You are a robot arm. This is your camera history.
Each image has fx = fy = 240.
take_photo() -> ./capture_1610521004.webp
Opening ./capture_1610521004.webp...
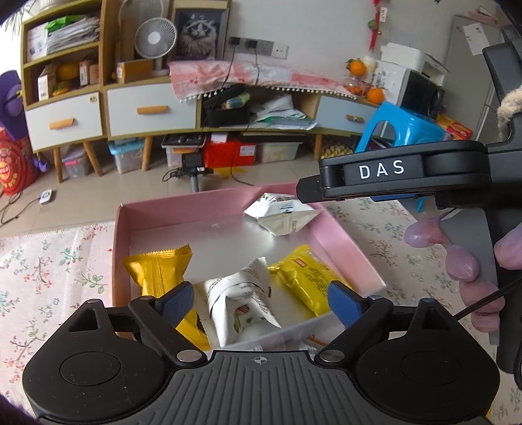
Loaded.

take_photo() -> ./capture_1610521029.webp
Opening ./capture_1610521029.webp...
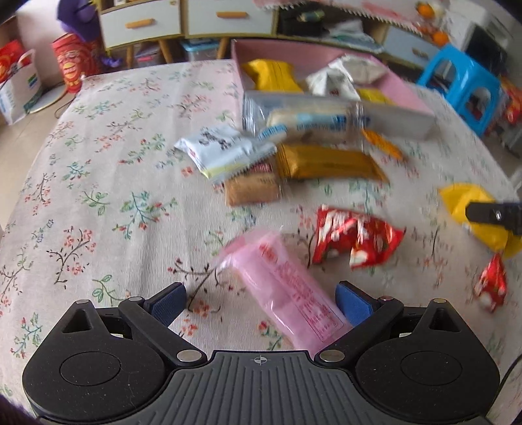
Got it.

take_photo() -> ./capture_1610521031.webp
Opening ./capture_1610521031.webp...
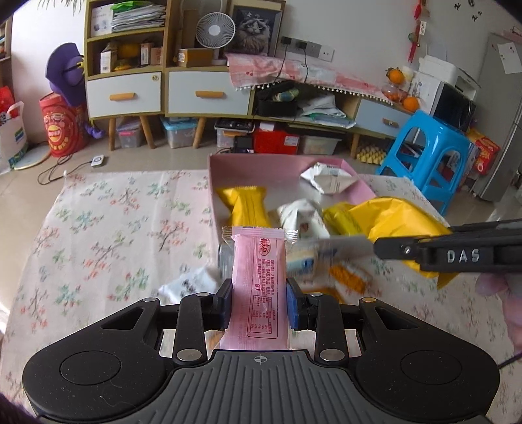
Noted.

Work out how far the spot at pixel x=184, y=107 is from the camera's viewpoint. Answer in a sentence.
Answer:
The spot at pixel x=184, y=107 sits about 37.4 inches away.
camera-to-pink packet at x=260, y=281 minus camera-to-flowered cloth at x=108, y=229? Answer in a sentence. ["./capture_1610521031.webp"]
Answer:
I'd say -6.0 inches.
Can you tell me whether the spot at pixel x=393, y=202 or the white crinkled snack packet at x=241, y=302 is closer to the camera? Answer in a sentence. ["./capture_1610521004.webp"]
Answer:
The closer one is the white crinkled snack packet at x=241, y=302.
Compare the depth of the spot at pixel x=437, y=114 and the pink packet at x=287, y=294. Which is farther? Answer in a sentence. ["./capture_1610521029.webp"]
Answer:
My answer is the spot at pixel x=437, y=114.
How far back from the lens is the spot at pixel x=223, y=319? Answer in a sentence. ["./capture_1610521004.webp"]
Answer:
I'd say 7.1 inches.
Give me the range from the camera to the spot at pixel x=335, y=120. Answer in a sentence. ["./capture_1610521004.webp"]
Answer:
Its depth is about 43.3 inches.
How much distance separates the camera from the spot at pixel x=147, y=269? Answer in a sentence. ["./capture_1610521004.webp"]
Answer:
It's 7.8 inches away.
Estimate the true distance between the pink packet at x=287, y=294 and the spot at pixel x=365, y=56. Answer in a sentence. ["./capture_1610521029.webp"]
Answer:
I'd say 17.0 inches.
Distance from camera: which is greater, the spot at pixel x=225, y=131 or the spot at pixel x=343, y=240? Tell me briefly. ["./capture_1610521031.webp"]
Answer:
The spot at pixel x=225, y=131, by depth.
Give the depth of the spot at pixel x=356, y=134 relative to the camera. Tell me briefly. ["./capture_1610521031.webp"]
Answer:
Looks like 47.7 inches.
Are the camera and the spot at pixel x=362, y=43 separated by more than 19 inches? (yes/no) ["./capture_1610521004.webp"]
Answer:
yes
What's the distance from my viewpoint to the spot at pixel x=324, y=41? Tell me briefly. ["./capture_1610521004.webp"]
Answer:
Close to 40.5 inches.
